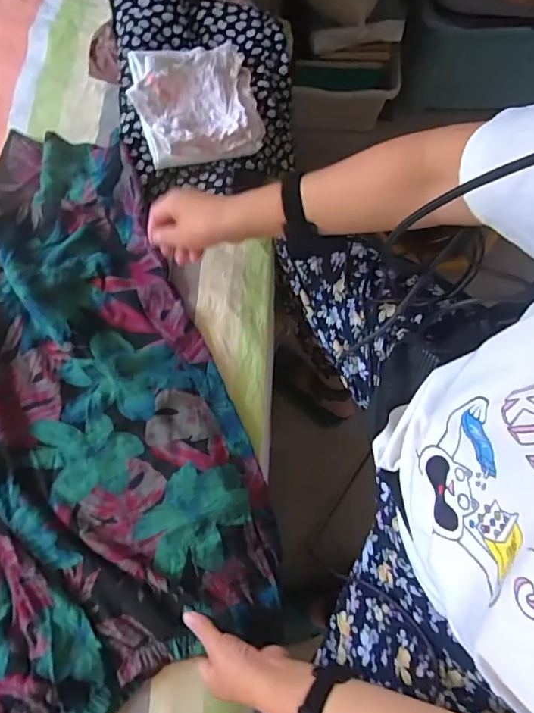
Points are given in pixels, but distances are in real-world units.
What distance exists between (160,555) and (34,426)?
9.09 inches

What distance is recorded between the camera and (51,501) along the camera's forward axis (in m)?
0.59

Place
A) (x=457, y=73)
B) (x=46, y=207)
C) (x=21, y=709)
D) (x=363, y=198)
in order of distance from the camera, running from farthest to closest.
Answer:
1. (x=457, y=73)
2. (x=46, y=207)
3. (x=21, y=709)
4. (x=363, y=198)

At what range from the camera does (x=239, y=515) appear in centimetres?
59.9

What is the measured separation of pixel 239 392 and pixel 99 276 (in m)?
0.26

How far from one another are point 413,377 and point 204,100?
490 mm

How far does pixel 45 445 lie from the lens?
61.4cm

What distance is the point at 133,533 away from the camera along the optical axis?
1.937 feet

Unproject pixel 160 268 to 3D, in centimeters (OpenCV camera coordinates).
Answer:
(-14.5, -12.0, 65.2)

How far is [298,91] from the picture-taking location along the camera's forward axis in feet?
3.79

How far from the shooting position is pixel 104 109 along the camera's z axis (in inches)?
29.04

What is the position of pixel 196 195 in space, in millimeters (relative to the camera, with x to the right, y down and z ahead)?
(-80, -183, 542)

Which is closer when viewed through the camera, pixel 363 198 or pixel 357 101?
pixel 363 198

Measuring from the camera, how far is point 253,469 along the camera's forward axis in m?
0.62

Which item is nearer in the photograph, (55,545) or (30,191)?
(55,545)

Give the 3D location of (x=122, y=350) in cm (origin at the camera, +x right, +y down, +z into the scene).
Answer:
(-19.5, -0.8, 64.2)

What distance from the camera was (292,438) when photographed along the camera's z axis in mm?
1068

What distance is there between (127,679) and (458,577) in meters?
0.40

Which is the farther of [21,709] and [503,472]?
[21,709]

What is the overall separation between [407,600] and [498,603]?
263 millimetres

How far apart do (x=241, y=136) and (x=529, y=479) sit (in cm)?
54.7

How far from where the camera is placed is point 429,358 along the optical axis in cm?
47.6

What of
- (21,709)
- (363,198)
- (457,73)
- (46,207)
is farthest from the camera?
(457,73)
